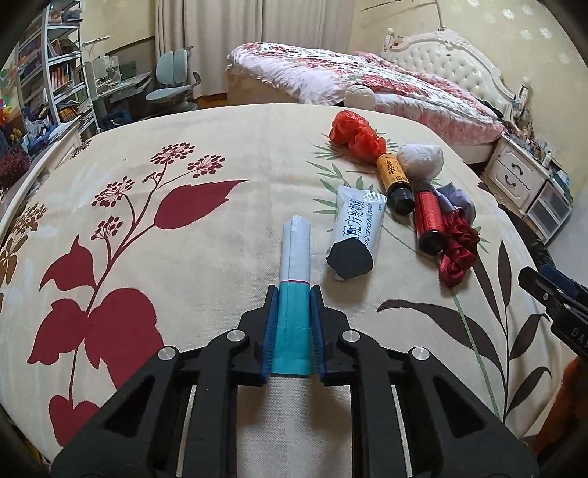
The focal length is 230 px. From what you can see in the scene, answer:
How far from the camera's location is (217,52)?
186.7 centimetres

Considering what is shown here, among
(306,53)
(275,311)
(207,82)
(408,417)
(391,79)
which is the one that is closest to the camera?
(408,417)

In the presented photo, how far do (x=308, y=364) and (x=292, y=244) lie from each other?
0.070 m

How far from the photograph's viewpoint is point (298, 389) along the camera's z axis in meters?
0.096

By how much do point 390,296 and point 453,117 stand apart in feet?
3.785

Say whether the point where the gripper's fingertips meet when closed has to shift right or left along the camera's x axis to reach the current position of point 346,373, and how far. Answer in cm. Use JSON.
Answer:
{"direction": "right", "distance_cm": 1.7}

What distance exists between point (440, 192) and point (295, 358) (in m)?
0.202

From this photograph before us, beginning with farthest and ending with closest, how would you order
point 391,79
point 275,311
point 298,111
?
point 391,79
point 298,111
point 275,311

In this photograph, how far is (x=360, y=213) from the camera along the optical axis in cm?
14.3

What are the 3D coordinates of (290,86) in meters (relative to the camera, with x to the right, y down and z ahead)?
(-0.017, -0.539, 0.682)

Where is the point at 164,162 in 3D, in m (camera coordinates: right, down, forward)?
(-0.150, -0.087, 0.220)

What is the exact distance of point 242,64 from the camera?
115.4 cm

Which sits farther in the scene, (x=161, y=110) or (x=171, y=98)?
(x=161, y=110)

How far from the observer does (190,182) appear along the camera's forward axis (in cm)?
19.4

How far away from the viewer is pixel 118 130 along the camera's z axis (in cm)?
31.3

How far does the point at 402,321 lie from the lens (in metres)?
0.122

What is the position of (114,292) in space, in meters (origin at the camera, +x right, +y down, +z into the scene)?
(-0.125, 0.038, 0.118)

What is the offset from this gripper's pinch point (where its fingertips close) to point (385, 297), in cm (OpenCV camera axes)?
(5.7, 0.3, 0.2)

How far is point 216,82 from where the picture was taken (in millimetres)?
2178

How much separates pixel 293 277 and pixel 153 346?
9.3 centimetres

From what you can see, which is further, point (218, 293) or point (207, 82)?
point (207, 82)

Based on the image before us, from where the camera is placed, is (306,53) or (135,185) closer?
(135,185)

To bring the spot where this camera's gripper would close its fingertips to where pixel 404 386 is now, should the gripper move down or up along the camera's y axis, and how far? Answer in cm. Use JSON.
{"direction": "down", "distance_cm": 1.8}

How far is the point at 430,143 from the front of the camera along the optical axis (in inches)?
12.51

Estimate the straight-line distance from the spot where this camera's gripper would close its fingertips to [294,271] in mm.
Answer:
16

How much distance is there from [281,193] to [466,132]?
1336 millimetres

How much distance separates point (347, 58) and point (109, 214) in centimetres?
243.9
